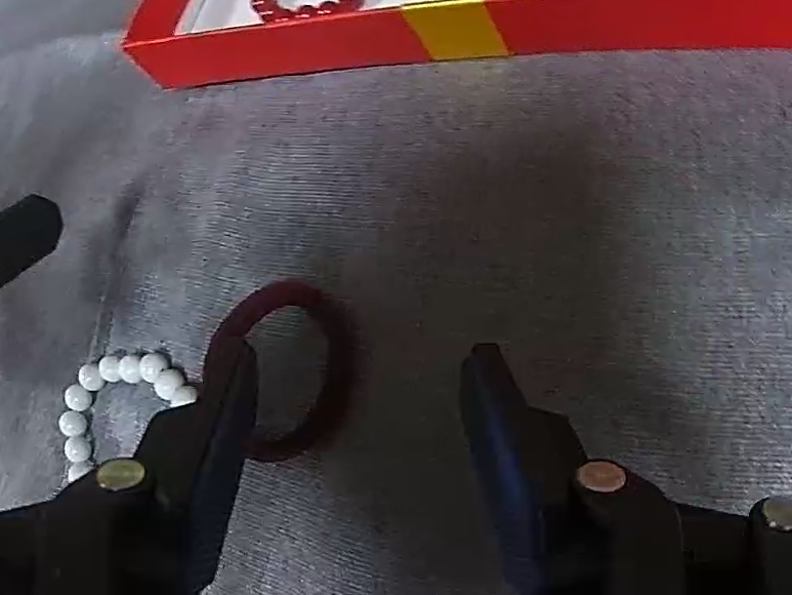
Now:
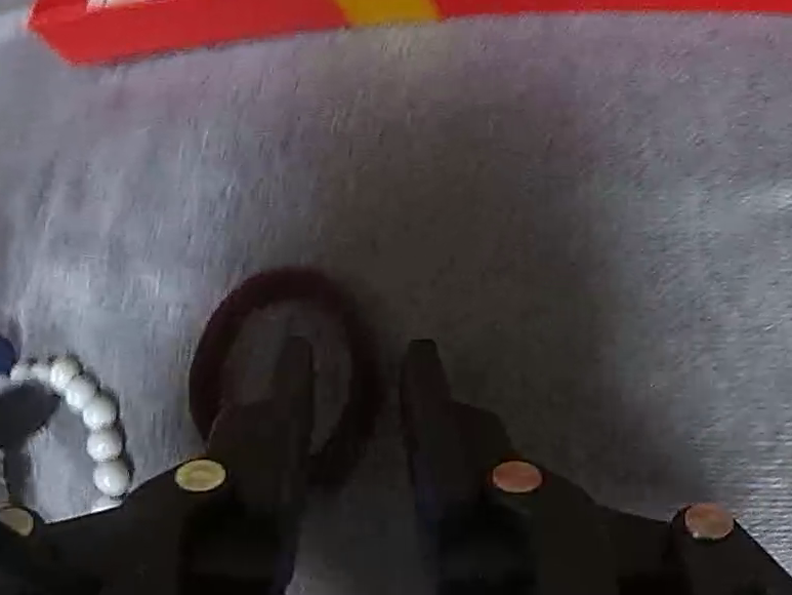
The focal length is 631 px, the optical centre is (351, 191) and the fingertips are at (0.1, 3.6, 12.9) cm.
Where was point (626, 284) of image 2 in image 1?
[667, 288]
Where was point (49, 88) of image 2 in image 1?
[137, 108]
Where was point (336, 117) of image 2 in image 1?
[418, 142]
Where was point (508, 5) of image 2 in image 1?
[571, 43]
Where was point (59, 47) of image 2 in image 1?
[151, 71]
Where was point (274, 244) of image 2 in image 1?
[361, 254]
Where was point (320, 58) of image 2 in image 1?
[402, 89]
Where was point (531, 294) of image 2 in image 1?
[586, 298]
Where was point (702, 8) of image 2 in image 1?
[740, 46]
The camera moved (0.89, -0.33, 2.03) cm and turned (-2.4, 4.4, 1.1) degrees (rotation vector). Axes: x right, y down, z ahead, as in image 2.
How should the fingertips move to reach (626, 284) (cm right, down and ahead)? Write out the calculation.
Same point in image 1: (667, 288)
Lens distortion: too large to triangulate
Depth ~ 12.3 cm
Right of the camera ~ 5.8 cm
Down from the camera ~ 1.9 cm
From the fingertips = (right, down, depth) - fingertips = (5.8, 1.9, 12.3) - (0.1, 3.6, 12.9) = (5.7, -1.7, -0.6) cm
Between the fingers? no
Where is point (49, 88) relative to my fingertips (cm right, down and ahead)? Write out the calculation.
Same point in image 1: (137, 108)
Lens distortion: too large to triangulate
Depth ~ 23.6 cm
Right of the camera ~ -12.4 cm
Down from the camera ~ -4.2 cm
From the fingertips = (right, down, depth) - fingertips = (-12.4, -4.2, 23.6) - (0.1, 3.6, 12.9) = (-12.5, -7.8, 10.7) cm
Between the fingers? no
